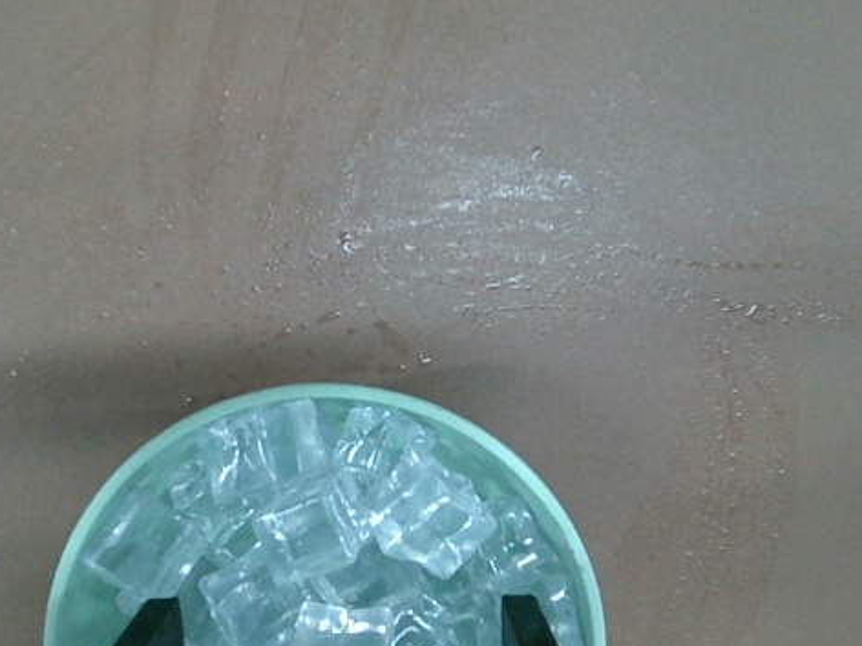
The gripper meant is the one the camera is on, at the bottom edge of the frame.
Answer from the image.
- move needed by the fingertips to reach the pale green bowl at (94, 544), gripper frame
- left: 2.3 inches; up: 0.7 inches; forward: 0.2 inches
